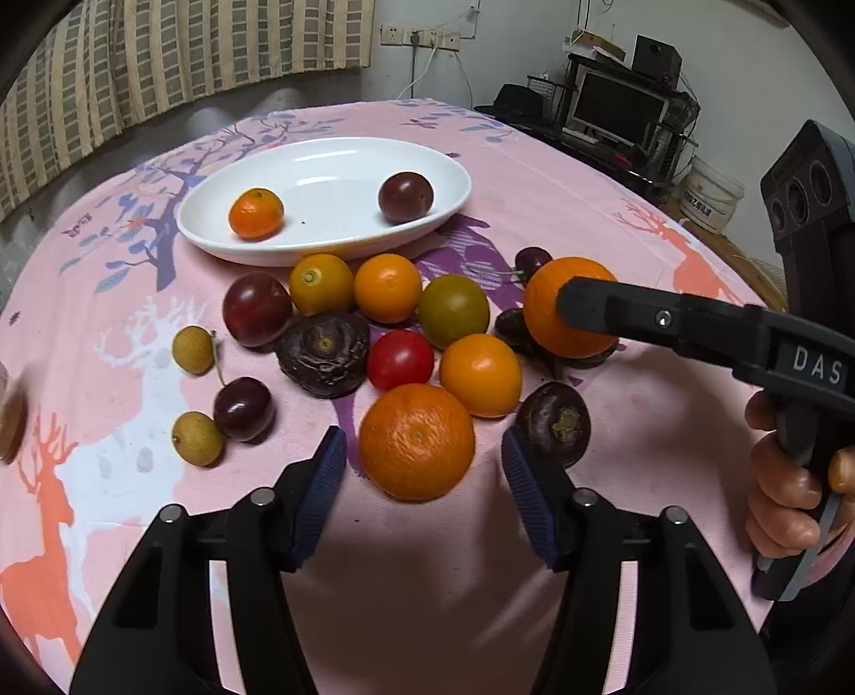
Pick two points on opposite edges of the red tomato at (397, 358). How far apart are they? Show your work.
Real span ≈ 3.0 cm
Opposite edges: (366, 365), (434, 351)
Span in the image = √((434 - 366)² + (365 - 351)²) = 69 px
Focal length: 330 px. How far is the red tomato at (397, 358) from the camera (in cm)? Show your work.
Depth = focal length · real span / span in the image = 330 · 3.0 / 69 = 14.3 cm
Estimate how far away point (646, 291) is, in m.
0.087
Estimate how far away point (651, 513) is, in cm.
11.7
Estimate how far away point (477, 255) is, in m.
0.229
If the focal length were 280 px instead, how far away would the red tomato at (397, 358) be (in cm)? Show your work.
Depth = focal length · real span / span in the image = 280 · 3.0 / 69 = 12.2 cm
